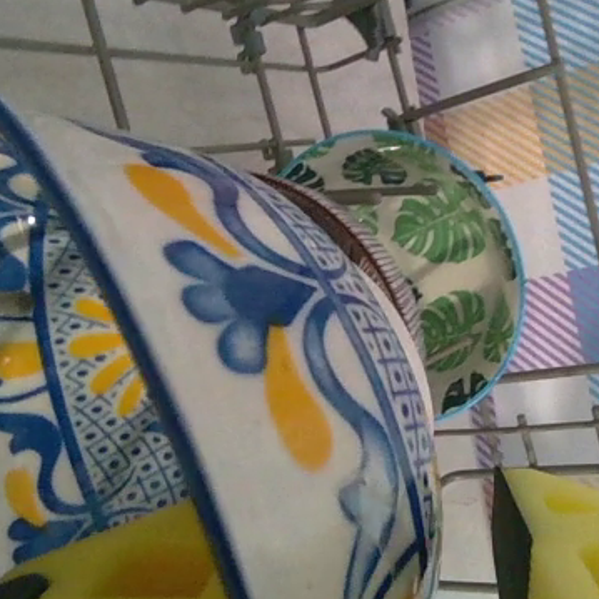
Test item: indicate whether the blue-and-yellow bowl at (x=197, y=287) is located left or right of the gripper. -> left
